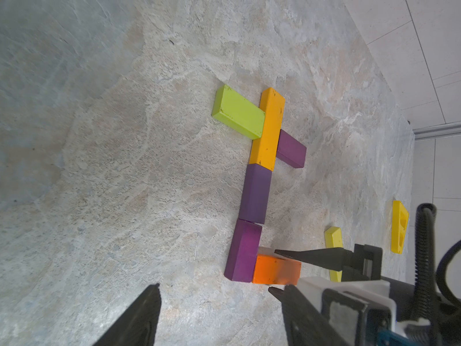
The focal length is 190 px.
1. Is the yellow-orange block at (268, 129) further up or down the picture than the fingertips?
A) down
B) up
B) up
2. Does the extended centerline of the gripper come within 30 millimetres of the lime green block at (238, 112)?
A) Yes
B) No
B) No
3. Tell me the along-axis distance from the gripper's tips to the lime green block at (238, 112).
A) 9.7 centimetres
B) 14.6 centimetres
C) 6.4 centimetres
B) 14.6 centimetres
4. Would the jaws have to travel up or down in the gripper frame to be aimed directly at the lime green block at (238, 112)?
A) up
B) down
A) up
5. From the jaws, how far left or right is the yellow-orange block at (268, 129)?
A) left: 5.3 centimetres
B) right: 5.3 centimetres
B) right: 5.3 centimetres
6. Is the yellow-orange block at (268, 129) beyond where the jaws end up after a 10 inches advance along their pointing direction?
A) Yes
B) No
B) No
